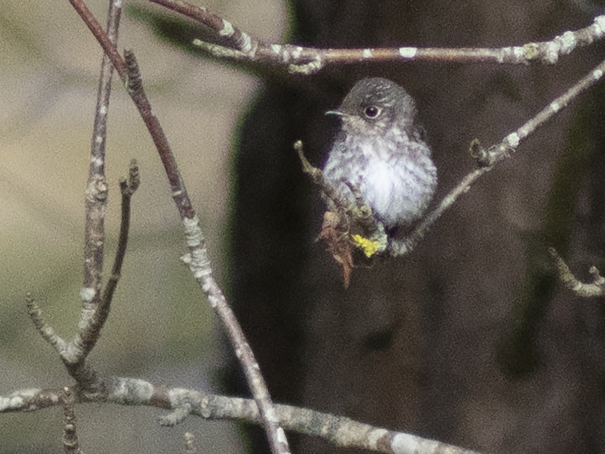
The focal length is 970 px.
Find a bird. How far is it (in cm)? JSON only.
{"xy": [381, 154], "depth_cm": 46.0}
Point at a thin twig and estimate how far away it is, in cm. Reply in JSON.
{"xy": [122, 239], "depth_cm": 35.0}
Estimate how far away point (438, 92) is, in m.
0.456
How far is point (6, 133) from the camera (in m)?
0.440
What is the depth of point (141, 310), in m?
0.454
